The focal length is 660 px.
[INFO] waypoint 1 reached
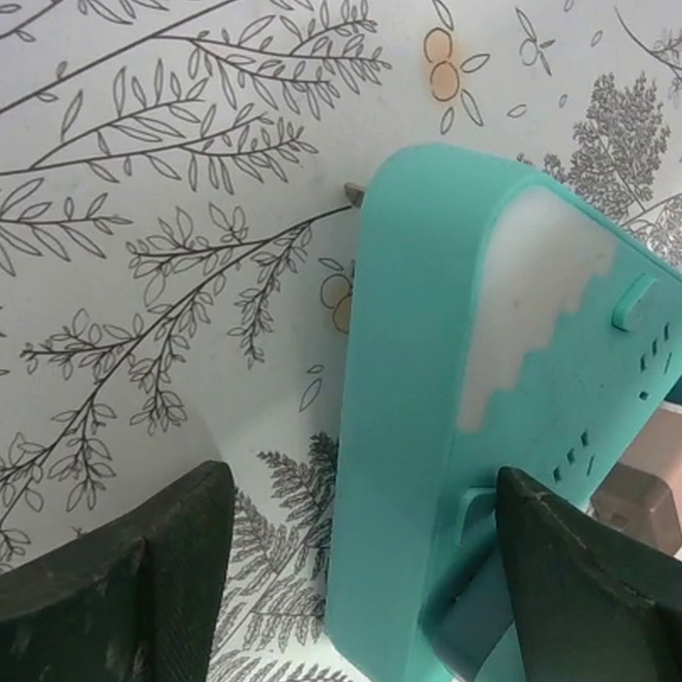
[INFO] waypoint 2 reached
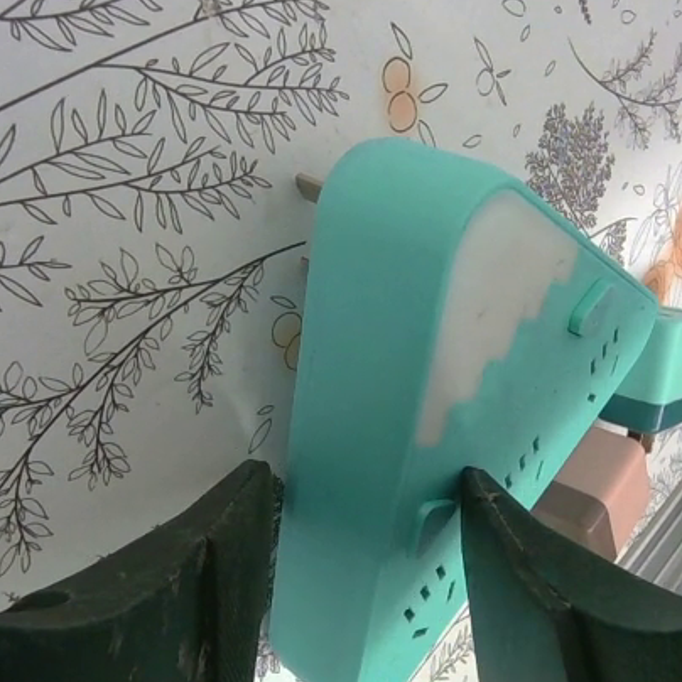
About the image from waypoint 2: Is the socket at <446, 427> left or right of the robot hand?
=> right
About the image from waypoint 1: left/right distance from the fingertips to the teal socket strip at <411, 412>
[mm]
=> right: 9 mm
